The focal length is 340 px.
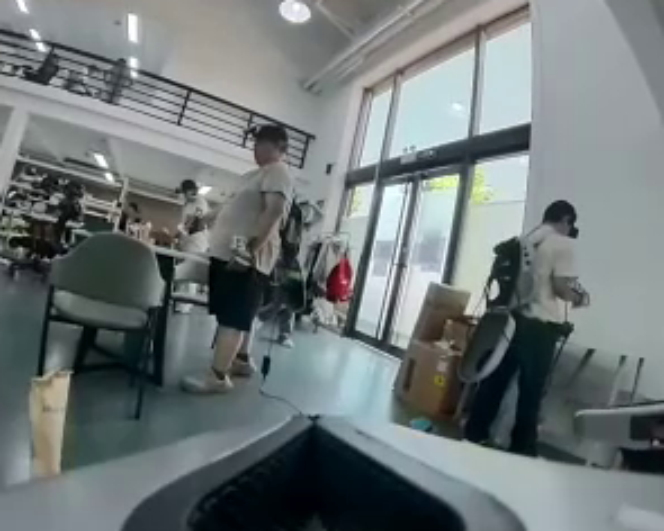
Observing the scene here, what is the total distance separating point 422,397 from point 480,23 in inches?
186.56

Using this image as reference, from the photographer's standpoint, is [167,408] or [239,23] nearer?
[167,408]

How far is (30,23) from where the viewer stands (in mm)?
4997

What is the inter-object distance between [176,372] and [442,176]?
3760 millimetres

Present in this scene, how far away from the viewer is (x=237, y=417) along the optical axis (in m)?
1.646

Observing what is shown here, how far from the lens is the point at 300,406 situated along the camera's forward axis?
6.659 ft

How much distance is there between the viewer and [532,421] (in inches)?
69.94

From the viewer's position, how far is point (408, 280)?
434.0cm

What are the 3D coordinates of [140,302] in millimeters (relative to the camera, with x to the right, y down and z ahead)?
(-770, 156, 1250)

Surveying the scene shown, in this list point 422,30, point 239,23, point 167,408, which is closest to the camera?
point 167,408

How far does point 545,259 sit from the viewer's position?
1764 mm

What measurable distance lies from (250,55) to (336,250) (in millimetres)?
4446

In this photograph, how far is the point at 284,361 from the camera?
296.9 centimetres

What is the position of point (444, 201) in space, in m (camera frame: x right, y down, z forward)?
(1.414, -0.797, 4.120)

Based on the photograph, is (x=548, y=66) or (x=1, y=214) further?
(x=1, y=214)

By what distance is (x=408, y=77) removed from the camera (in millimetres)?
5134

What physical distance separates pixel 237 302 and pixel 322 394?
964 millimetres
